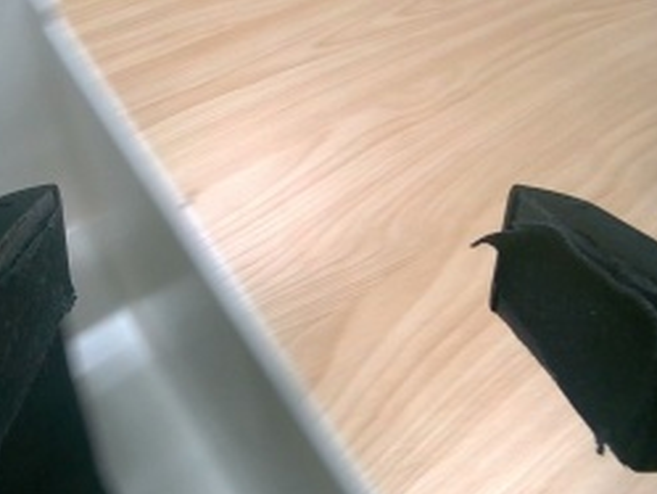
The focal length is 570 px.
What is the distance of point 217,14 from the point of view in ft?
1.280

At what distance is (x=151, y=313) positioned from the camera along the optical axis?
0.781 ft

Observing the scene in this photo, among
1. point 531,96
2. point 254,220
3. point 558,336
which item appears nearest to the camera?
point 558,336

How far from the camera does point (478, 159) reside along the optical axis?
38.6 centimetres

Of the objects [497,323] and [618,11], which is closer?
[497,323]

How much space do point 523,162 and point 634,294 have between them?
0.335m

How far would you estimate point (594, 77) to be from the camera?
1.520ft

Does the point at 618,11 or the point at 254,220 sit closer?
the point at 254,220

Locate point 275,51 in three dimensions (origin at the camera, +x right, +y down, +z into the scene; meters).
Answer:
(-0.037, -0.134, 0.386)

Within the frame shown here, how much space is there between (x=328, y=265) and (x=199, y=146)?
0.104 m

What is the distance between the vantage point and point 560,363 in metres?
0.094

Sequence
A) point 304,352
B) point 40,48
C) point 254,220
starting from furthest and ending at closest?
point 254,220 > point 304,352 > point 40,48

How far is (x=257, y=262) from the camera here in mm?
306

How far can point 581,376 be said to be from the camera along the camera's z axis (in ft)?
0.291

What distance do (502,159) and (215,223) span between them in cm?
19.8

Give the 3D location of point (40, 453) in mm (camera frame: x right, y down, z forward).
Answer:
(-116, 84, 219)

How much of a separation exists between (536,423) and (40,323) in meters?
0.278

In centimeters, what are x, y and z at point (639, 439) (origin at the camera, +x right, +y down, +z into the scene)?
(3.9, 2.4, 7.9)

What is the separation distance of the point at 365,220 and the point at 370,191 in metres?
0.022

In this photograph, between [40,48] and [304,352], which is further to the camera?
[304,352]

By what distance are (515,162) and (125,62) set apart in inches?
10.30

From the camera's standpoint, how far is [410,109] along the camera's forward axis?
393 millimetres

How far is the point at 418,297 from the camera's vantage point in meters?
0.323
